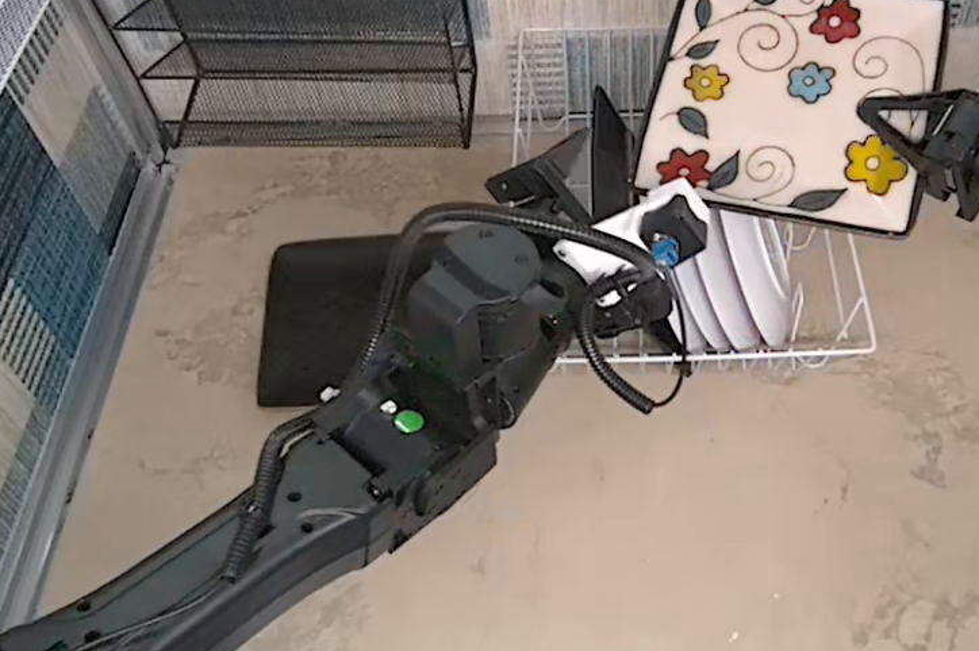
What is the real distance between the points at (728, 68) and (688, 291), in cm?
20.3
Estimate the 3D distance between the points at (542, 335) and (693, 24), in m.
0.332
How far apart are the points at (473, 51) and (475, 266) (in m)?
0.648
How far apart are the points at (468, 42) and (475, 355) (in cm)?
64.4
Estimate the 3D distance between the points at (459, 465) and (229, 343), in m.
0.574
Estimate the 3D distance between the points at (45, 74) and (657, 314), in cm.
73.8
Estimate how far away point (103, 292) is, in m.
1.145
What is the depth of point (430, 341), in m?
0.541
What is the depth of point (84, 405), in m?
1.036
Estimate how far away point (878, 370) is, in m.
1.013
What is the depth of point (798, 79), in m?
0.794
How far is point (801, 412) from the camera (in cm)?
99.4
